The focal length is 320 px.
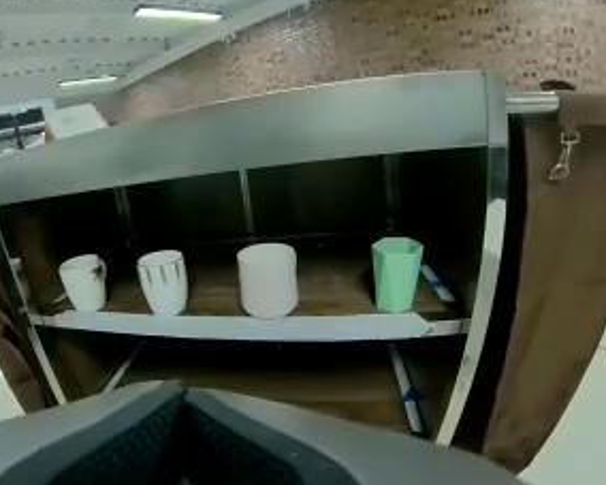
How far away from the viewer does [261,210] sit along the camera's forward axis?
0.827 metres

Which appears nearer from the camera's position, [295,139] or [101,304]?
[295,139]

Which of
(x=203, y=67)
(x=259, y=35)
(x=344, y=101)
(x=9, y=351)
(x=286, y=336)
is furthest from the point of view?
(x=203, y=67)

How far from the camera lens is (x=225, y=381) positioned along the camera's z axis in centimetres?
74.2

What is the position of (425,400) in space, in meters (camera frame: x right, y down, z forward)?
(0.253, 0.302, 0.625)

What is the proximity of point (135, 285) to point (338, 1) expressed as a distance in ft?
12.905

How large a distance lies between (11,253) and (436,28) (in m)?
3.785

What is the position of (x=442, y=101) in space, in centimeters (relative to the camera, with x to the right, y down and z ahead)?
(15.5, -14.5, 33.8)

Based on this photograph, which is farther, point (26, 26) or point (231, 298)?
point (26, 26)

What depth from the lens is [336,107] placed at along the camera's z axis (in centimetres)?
33.7

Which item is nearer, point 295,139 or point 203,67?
point 295,139

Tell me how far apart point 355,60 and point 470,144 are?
364.2 centimetres

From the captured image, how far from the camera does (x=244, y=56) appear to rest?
407.3 centimetres

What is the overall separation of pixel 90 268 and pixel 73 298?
0.072m

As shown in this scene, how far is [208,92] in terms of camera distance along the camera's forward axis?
457.9 centimetres

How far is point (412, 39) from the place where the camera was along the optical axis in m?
3.080

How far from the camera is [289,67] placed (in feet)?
12.588

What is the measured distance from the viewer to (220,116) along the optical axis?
13.13 inches

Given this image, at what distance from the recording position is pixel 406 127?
347 millimetres

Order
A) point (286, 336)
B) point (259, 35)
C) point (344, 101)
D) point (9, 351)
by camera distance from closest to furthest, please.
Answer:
point (344, 101) → point (286, 336) → point (9, 351) → point (259, 35)

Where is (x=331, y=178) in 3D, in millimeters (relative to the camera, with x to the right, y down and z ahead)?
(73, -154, 804)

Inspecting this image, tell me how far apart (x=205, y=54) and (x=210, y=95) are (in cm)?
64.3

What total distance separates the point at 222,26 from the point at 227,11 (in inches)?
9.27
